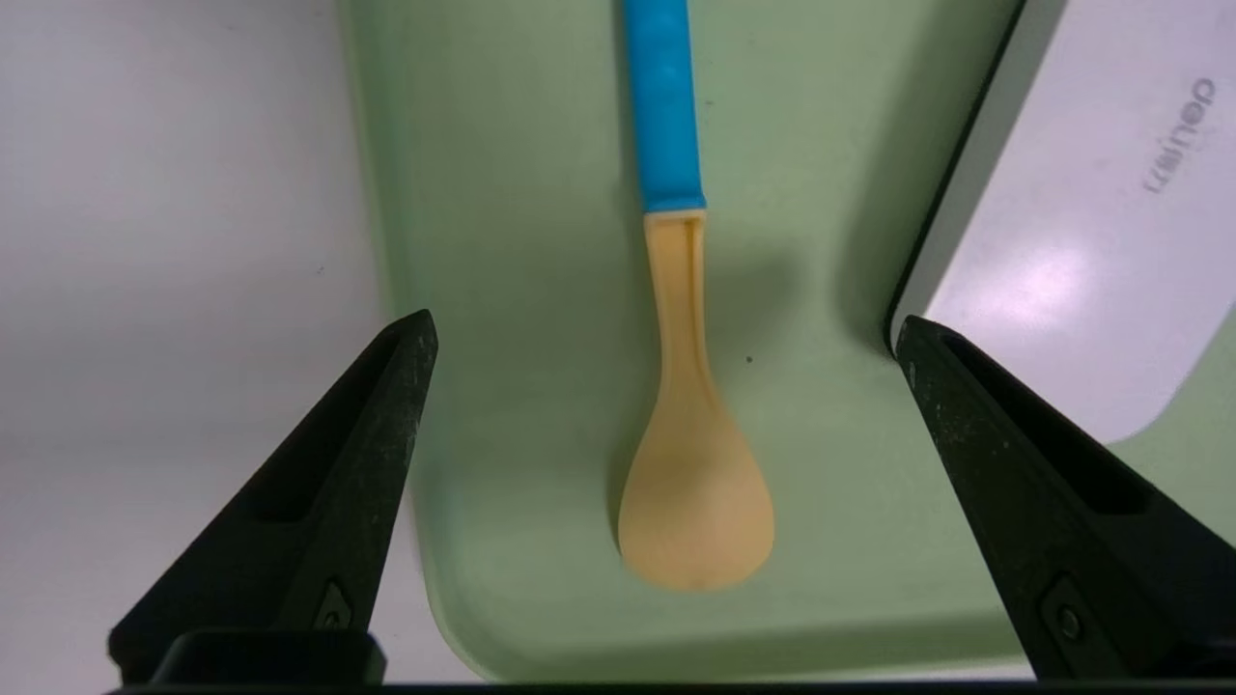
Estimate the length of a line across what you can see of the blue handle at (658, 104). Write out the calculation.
True size ≈ 1.4 cm
Edge pixels: (632, 107), (694, 101)
Apparent size = √((694 − 632)² + (107 − 101)²) = 62 px
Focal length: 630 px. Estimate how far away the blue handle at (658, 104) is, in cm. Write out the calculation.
Depth = focal length × true size / apparent size = 630 × 1.4 / 62 = 14.2 cm
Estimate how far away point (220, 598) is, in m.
0.064
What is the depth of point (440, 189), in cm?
15.5
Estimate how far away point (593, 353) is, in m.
0.163
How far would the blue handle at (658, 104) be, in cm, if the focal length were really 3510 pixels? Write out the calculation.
Depth = focal length × true size / apparent size = 3510 × 1.4 / 62 = 79.3 cm
